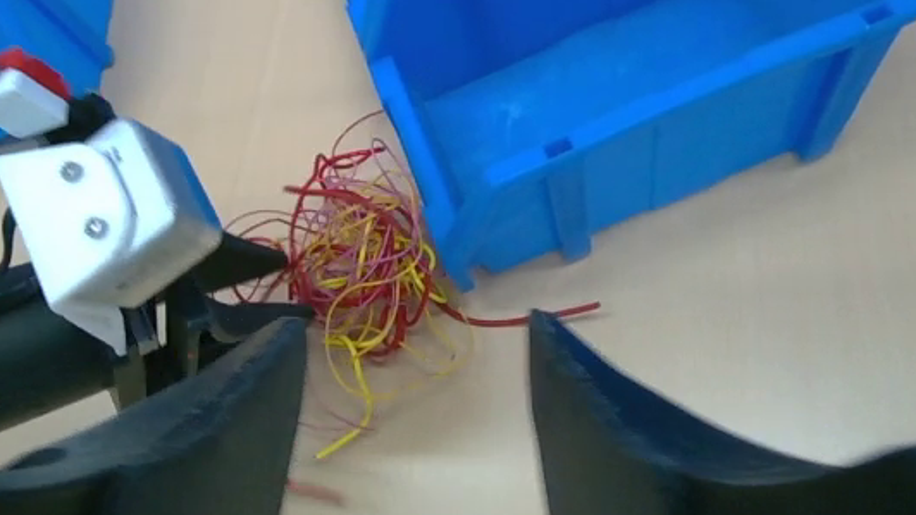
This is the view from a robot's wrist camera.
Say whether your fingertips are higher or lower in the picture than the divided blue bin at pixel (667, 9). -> In the picture, the fingertips appear lower than the divided blue bin at pixel (667, 9).
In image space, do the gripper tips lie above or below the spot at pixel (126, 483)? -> In the frame, the gripper tips are above the spot at pixel (126, 483).
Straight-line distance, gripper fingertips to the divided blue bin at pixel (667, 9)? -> Something like 13.6in.
